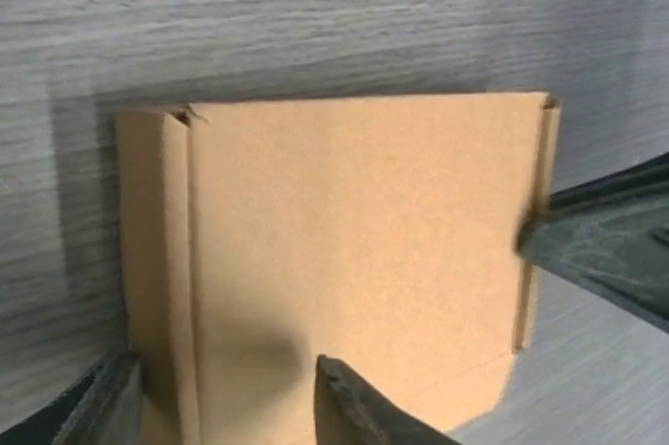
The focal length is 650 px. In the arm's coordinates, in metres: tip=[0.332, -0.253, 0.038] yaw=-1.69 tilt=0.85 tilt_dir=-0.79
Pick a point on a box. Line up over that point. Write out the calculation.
Box: pixel (344, 229)
Going straight down, the gripper lands at: (226, 367)
Error right in the picture ~ 0.030 m
Error up in the picture ~ 0.030 m
Picture right, in the arm's axes = (cos(yaw), sin(yaw)) = (cos(-1.69), sin(-1.69)) = (-0.119, -0.993)
Picture up, in the arm's axes = (-sin(yaw), cos(yaw)) = (0.993, -0.119)
Move = error right * picture right + error up * picture up = 0.030 * (-0.119, -0.993) + 0.030 * (0.993, -0.119) = (0.026, -0.033) m
Goal = tip + move = (0.332, -0.253) + (0.026, -0.033) = (0.358, -0.286) m
Distance to move = sqrt(0.026**2 + (-0.033)**2) = 0.042 m
Lined up before the move (within 0.02 m)? 0.042 >= 0.02, so no
